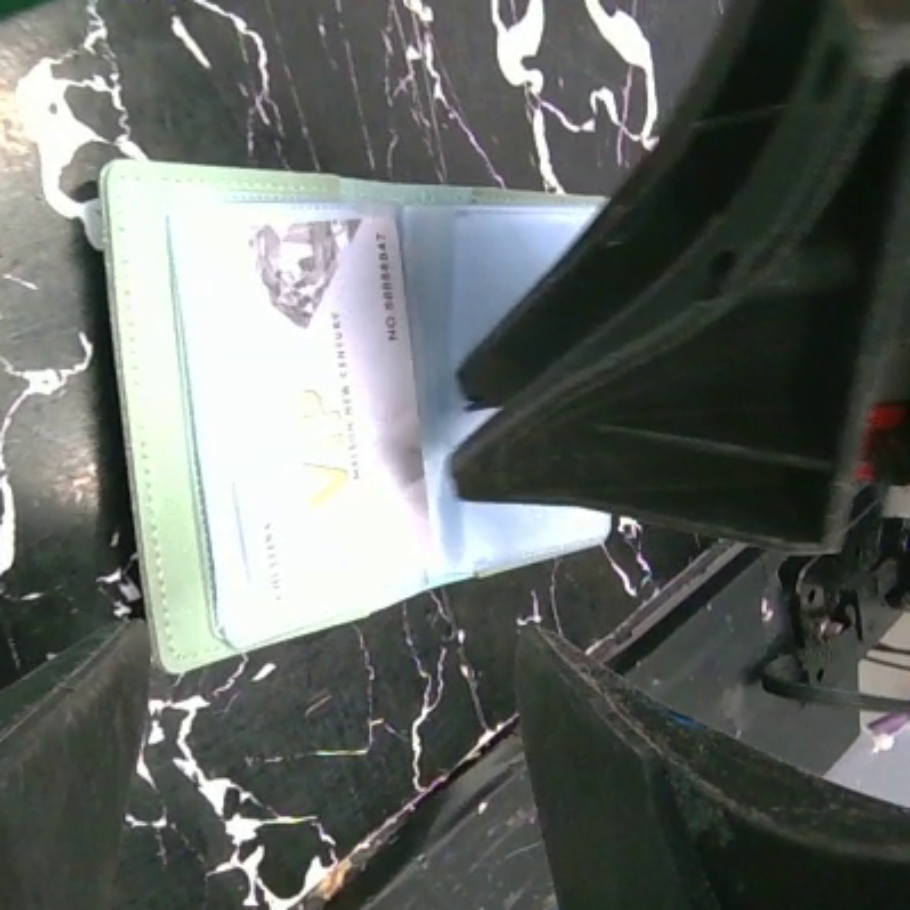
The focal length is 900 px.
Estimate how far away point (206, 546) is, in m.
0.192
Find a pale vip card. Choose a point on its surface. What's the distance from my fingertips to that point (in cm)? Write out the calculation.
Where the fingertips would meet: pixel (330, 650), depth ~ 14.9 cm
Pale vip card: pixel (299, 352), depth ~ 19.8 cm
Ahead = object depth - fingertip depth = 19.8 - 14.9 = 4.9 cm
Right of the fingertips ~ -0.7 cm
Down from the fingertips ~ -6.0 cm
Straight-line distance = sqrt(ahead**2 + right**2 + down**2) = sqrt(4.9**2 + (-0.7)**2 + (-6.0)**2) = 7.8 cm
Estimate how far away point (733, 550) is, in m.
0.338
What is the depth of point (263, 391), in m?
0.194
